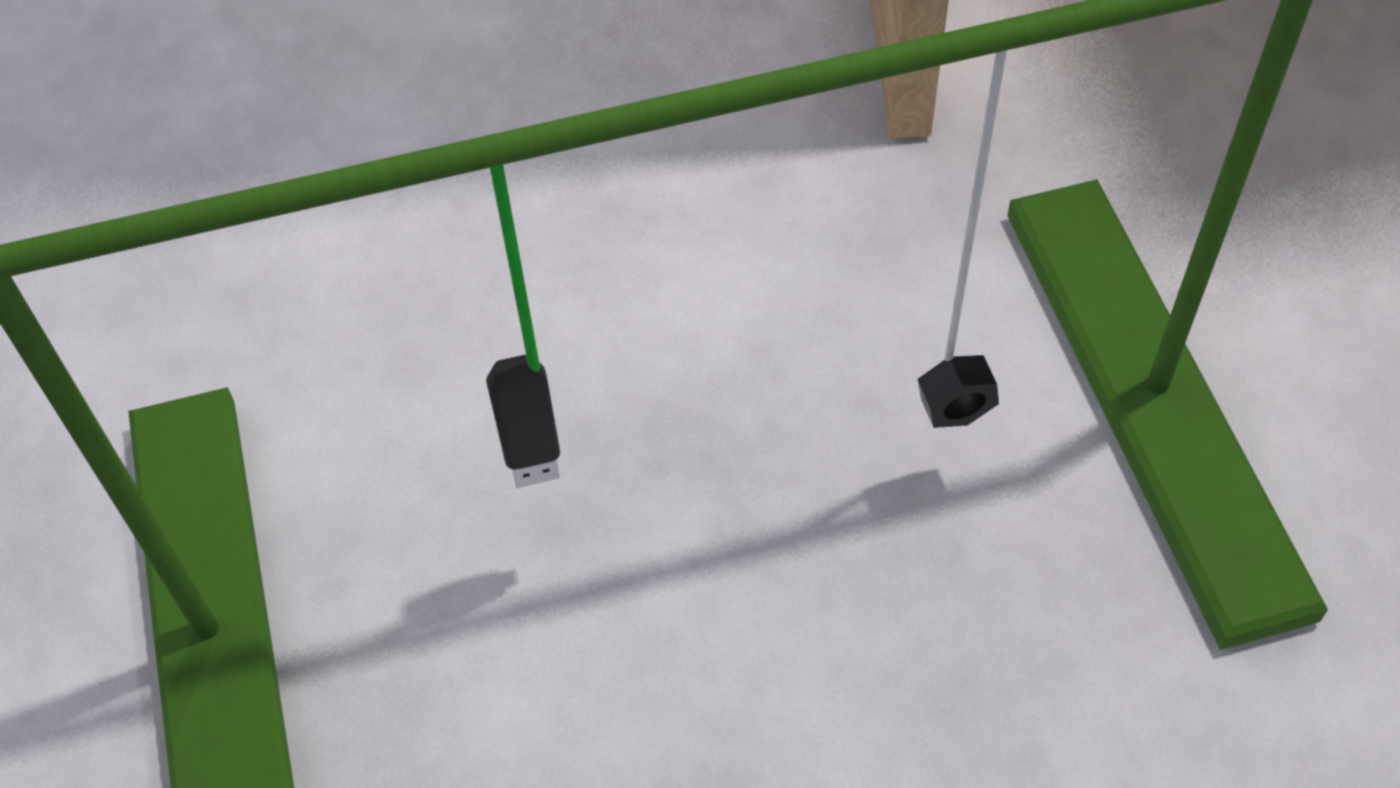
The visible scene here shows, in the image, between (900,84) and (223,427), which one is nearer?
(223,427)

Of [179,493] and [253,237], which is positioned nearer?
[179,493]

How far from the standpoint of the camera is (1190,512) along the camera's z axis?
0.48 meters

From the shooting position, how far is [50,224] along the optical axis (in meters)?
0.56

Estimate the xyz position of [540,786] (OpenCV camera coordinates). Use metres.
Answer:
(-0.042, 0.105, 0.455)

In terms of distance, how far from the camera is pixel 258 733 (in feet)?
1.48

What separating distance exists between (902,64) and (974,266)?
19.9cm

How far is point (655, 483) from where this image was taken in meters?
0.51

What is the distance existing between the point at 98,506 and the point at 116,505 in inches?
4.21

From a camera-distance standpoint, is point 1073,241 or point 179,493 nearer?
point 179,493

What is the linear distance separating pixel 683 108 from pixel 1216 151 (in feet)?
0.93

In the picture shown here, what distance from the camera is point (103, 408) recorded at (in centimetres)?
52.4

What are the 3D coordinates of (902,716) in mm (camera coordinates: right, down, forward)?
(55, 87, 463)

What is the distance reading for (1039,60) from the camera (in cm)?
59.4

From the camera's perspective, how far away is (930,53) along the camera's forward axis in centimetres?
35.4

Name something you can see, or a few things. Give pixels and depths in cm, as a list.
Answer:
- nut (958, 391): 45.6 cm

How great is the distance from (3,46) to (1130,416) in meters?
0.41

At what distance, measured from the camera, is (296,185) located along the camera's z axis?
0.34 m
